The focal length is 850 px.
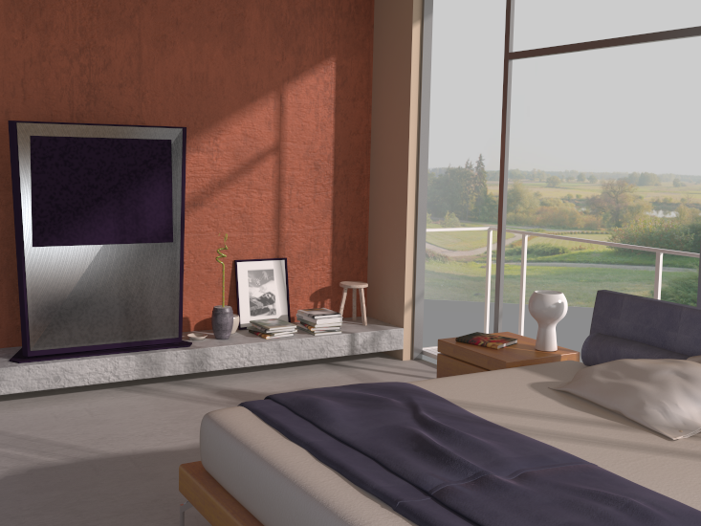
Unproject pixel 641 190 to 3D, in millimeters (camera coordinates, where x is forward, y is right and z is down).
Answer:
(22818, 7786, -1941)

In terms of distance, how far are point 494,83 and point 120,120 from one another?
59.7 ft

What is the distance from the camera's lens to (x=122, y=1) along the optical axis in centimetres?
608

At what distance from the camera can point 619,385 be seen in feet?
12.6

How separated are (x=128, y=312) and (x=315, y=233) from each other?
185cm

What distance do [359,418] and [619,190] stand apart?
2084cm

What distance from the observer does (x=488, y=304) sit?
7.43 metres

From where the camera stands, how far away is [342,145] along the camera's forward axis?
7.16m

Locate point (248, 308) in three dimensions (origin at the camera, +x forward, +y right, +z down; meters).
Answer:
(6.81, -0.82, 0.36)

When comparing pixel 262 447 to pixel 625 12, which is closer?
pixel 262 447

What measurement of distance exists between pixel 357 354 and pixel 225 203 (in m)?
1.59

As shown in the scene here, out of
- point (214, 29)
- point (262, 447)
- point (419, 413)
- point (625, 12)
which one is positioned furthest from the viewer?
point (625, 12)

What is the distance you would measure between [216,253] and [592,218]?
18.1 meters

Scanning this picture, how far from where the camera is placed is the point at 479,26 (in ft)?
75.2

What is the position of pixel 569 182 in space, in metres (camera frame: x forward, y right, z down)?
(23.08, 5.95, -2.20)

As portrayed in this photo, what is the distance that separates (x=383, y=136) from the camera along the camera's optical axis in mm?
7122

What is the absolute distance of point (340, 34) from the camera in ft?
23.1

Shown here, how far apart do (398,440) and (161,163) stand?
3.40 metres

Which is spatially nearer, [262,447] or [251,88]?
[262,447]

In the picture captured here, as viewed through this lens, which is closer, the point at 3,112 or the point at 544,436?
the point at 544,436

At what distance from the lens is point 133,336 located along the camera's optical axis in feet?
19.5

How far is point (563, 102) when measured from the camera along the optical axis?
2285 cm

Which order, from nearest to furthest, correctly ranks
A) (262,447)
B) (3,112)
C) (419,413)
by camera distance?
(262,447) → (419,413) → (3,112)
